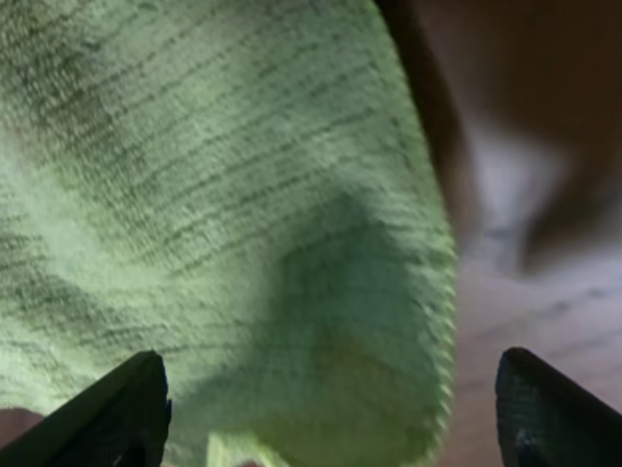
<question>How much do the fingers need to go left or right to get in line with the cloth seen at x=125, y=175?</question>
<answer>left by 4.8 cm</answer>
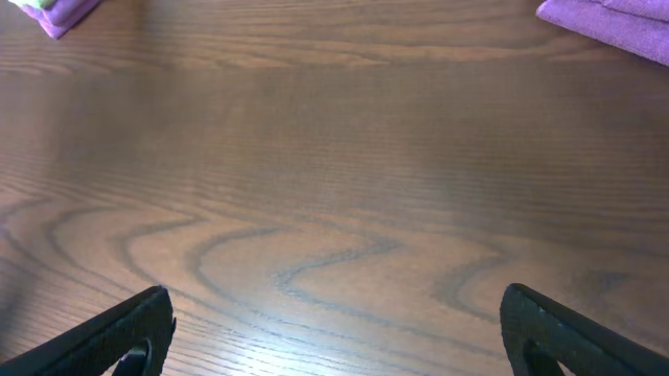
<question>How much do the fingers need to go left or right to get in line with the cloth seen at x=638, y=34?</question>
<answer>right by 23.9 cm</answer>
